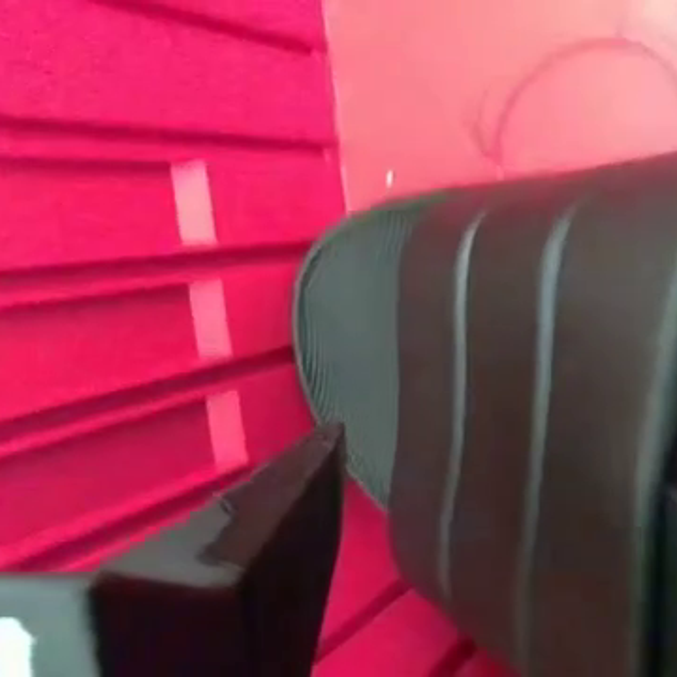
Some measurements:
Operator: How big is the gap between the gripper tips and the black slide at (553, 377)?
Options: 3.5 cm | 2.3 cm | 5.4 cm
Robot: 2.3 cm
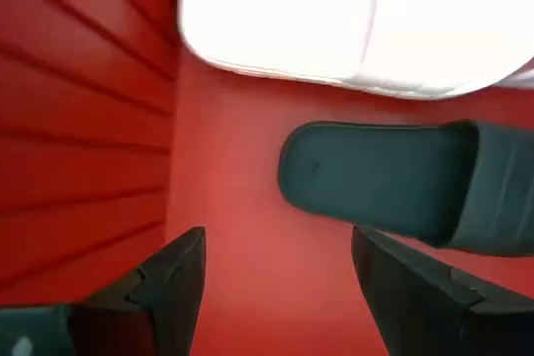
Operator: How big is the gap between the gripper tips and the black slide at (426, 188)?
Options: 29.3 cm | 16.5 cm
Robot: 16.5 cm
